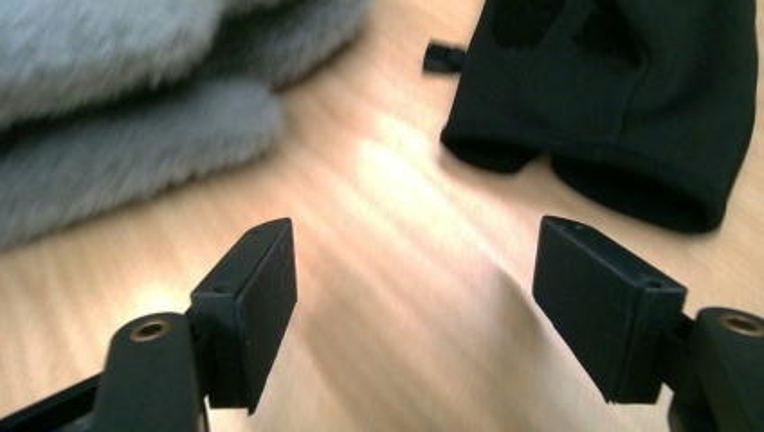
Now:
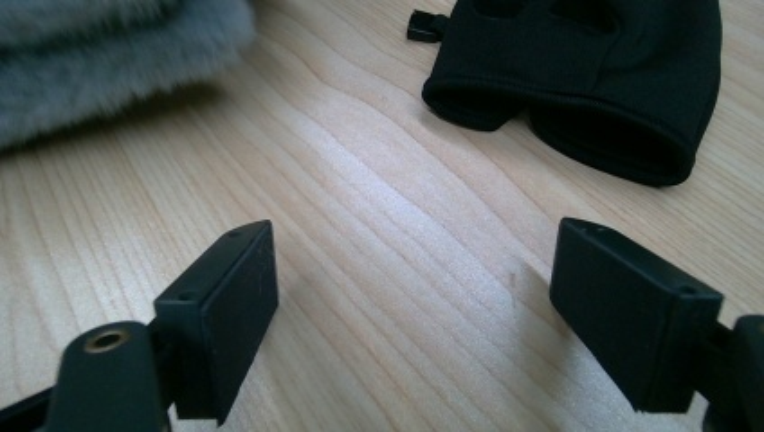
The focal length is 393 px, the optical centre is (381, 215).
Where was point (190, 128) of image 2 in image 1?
[210, 177]
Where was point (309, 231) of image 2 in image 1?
[329, 286]
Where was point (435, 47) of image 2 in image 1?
[453, 80]
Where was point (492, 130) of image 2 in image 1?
[513, 172]
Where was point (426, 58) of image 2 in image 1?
[444, 91]
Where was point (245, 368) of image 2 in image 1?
on the gripper
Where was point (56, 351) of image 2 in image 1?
hidden
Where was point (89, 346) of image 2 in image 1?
on the gripper
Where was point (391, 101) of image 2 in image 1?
[409, 143]
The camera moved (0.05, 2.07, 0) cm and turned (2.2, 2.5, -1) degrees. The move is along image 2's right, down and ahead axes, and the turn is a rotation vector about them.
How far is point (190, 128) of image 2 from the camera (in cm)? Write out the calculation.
Match in image 1: (210, 177)
Lens distortion: small
Corrected for the turn = (210, 177) rotated by (-2.2, -2.5, 1) degrees = (190, 188)
Shift in y = 188 - 128 = 60 px
Pixels from centre = 188 - 215 = -27 px
Depth = (focal length * move down - pixels from centre * move ahead) / shift = (393 * 2.07 - (-27) * 0) / 60 = (813.51 - 0) / 60 = 813.51 / 60 = 13.6 cm
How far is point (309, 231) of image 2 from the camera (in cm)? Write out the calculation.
Match in image 1: (329, 286)
Lens distortion: small
Corrected for the turn = (329, 286) rotated by (-2.2, -2.5, 1) degrees = (310, 301)
Shift in y = 301 - 231 = 70 px
Pixels from centre = 301 - 215 = 86 px
Depth = (focal length * move down - pixels from centre * move ahead) / shift = (393 * 2.07 - 86 * 0) / 70 = (813.51 - 0) / 70 = 813.51 / 70 = 11.6 cm
